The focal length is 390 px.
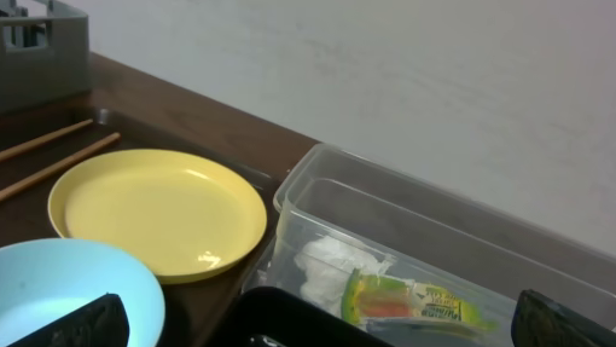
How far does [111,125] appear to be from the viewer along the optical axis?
476mm

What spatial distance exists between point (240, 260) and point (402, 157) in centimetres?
34.7

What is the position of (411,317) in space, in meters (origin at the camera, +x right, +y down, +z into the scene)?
(0.084, 0.116, 0.312)

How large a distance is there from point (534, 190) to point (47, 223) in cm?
59.7

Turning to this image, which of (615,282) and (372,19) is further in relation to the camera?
(372,19)

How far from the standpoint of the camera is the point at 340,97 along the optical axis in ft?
1.95

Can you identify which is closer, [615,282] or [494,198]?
[615,282]

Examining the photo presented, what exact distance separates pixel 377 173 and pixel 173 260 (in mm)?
192

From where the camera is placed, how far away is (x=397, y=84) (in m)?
0.56

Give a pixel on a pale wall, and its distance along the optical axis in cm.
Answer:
(413, 77), 55.4 cm

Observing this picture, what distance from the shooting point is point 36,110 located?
18.66 inches

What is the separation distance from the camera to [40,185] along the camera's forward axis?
355 millimetres

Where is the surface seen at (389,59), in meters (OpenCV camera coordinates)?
(0.115, -0.160, 0.555)

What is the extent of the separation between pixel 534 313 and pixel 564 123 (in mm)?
537

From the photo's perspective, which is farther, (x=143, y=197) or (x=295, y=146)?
(x=295, y=146)

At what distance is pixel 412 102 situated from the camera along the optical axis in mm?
568

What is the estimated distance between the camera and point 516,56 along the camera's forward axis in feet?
1.67

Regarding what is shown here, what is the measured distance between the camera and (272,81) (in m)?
0.62
